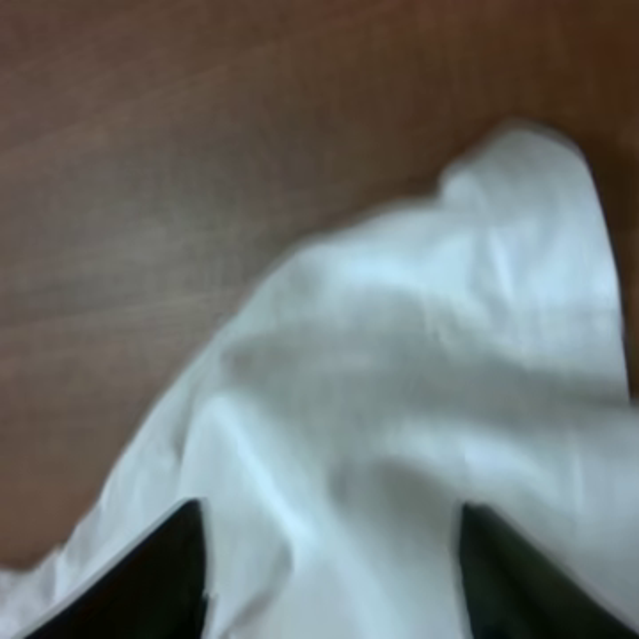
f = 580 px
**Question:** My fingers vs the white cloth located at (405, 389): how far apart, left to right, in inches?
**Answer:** 0.6 in to the right

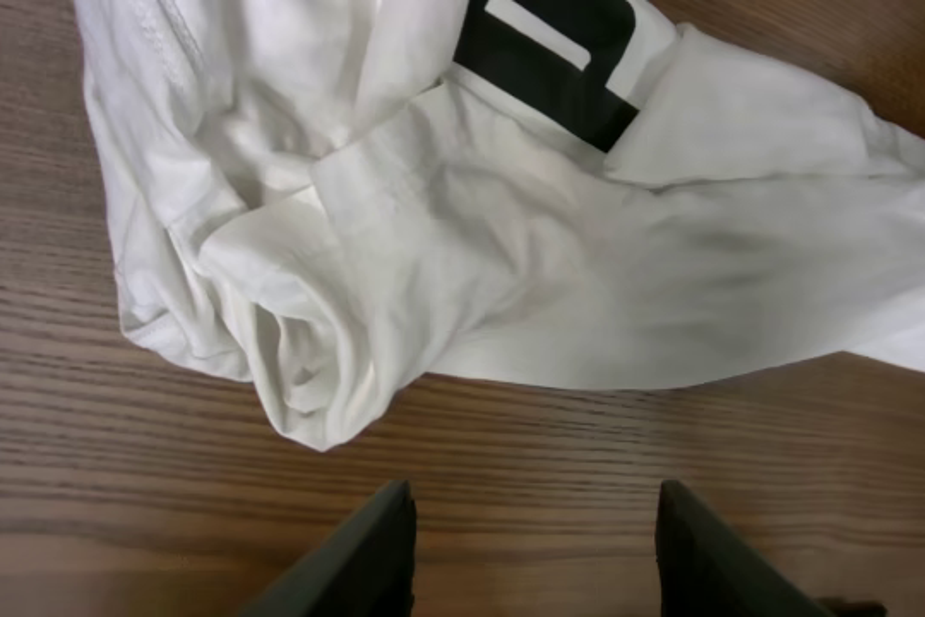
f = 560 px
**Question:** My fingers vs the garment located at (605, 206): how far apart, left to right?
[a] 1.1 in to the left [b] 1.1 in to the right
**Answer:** [b] 1.1 in to the right

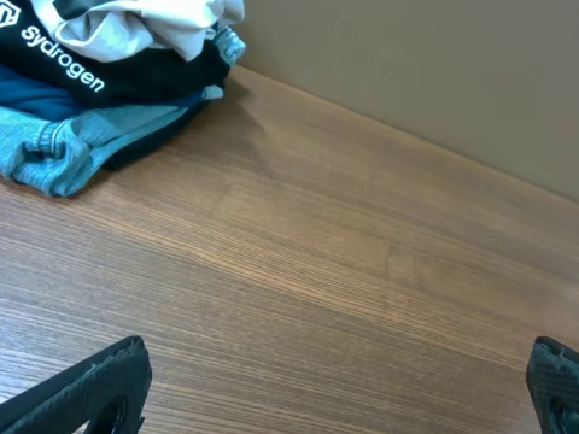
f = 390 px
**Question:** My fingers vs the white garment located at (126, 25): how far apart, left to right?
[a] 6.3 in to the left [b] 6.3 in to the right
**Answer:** [a] 6.3 in to the left

